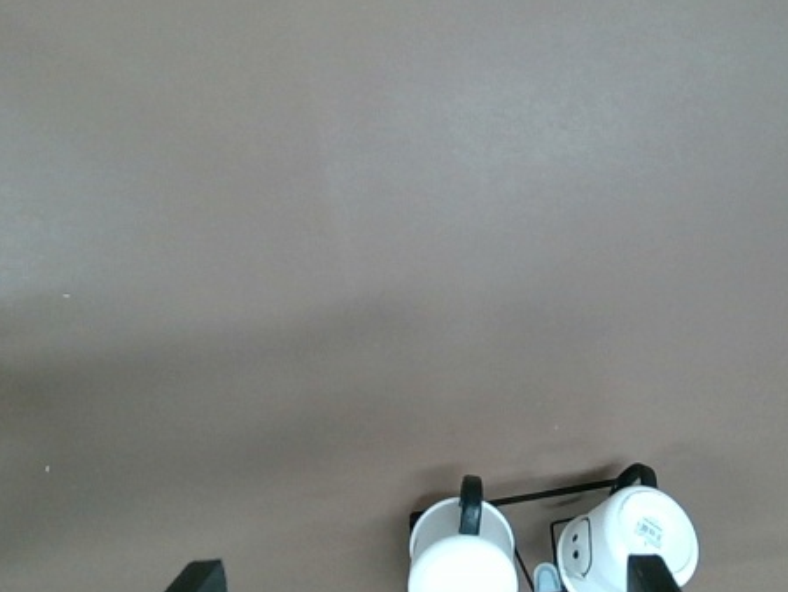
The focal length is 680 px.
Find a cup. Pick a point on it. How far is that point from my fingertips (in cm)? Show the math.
Where the fingertips would meet: at (429, 568), depth ≈ 16.4 cm
Cup: at (463, 585), depth ≈ 53.2 cm
Forward = object depth - fingertip depth = 53.2 - 16.4 = 36.8 cm
Right of the fingertips ≈ 0.2 cm
Down from the fingertips ≈ 14.8 cm
Straight-line distance = √(forward² + right² + down²) = √(36.8² + 0.2² + 14.8²) = 39.7 cm
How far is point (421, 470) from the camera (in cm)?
66.8
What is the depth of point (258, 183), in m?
0.61
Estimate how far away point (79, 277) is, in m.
0.62
